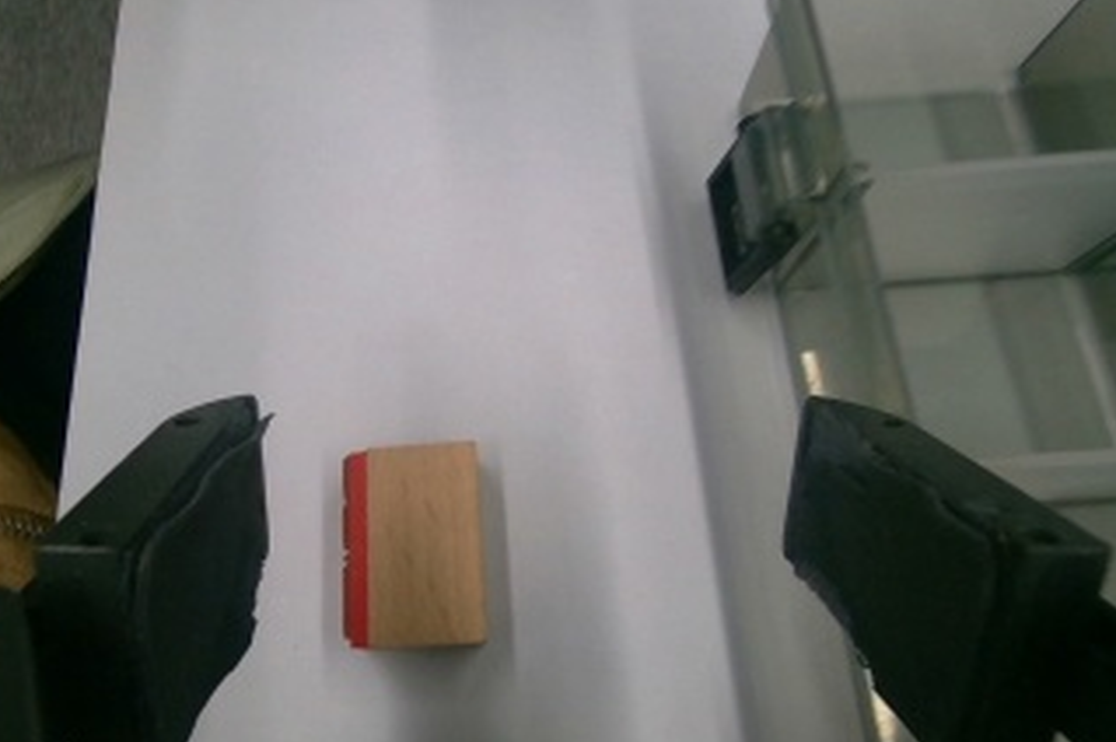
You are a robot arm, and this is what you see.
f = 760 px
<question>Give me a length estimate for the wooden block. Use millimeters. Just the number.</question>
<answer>34</answer>
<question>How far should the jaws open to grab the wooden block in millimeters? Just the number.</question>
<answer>23</answer>
